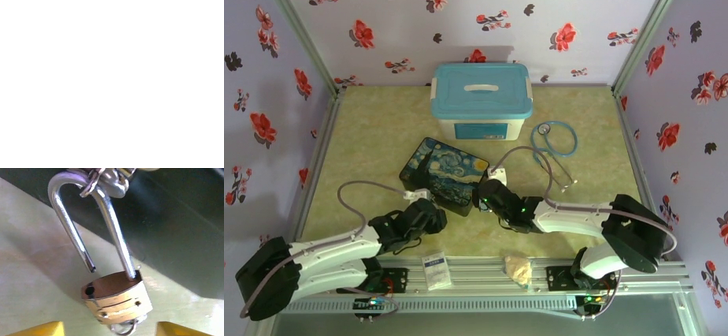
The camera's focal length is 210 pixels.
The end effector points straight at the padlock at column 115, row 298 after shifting 0.2 centimeters right and 1.4 centimeters up.
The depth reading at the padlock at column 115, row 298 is 8.7 centimeters.
